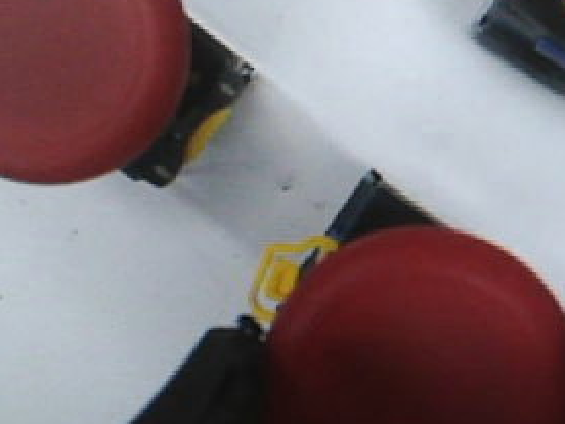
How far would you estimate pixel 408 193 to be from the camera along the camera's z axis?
21.5cm

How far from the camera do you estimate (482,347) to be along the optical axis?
116 millimetres

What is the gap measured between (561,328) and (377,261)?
0.078 feet

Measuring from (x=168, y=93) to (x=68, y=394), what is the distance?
0.100m

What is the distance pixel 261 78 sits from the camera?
0.215 m

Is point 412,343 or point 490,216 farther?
point 490,216

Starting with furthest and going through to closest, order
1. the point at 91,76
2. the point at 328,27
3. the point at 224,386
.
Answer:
the point at 328,27
the point at 91,76
the point at 224,386

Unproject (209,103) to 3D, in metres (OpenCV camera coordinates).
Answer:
(-0.012, -0.019, 0.177)

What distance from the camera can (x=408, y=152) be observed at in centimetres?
21.4

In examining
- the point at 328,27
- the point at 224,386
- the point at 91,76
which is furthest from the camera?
the point at 328,27

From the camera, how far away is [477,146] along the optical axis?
213mm

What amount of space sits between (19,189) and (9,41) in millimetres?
82

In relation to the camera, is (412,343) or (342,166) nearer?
(412,343)

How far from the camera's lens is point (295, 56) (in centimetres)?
21.4

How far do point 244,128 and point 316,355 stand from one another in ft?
0.339

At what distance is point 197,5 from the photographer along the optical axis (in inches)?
8.44

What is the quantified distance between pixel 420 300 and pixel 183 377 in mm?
28

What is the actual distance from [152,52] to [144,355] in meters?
0.096

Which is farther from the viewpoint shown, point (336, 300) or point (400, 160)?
point (400, 160)

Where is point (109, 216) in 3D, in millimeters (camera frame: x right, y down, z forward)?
(-36, 1, 219)

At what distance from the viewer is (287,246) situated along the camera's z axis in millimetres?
215

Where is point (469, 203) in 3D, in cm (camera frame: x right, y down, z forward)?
(4.0, -0.2, 21.4)

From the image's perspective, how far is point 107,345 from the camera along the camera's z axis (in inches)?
8.70
